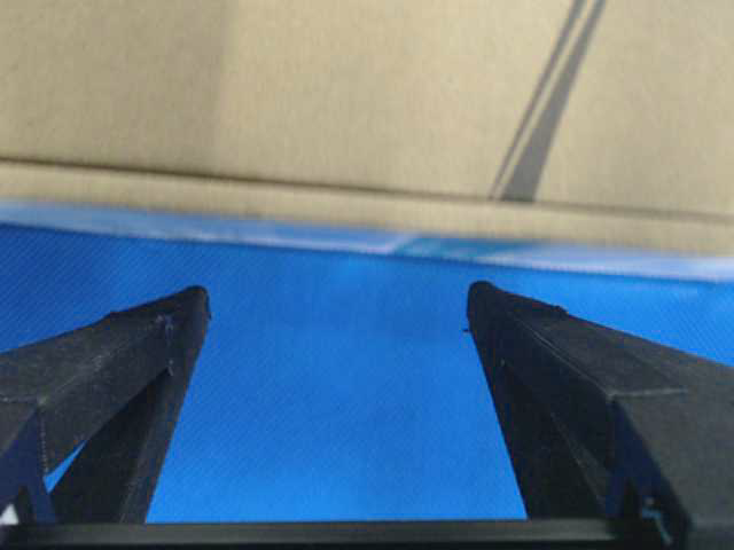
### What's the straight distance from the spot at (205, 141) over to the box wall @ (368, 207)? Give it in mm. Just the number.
30

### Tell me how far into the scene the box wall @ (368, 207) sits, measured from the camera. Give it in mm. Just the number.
124

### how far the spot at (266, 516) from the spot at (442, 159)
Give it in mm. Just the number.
108

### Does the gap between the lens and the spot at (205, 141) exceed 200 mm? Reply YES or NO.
NO

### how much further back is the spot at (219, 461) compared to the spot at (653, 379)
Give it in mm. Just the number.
94

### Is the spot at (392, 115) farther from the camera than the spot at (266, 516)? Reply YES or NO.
NO

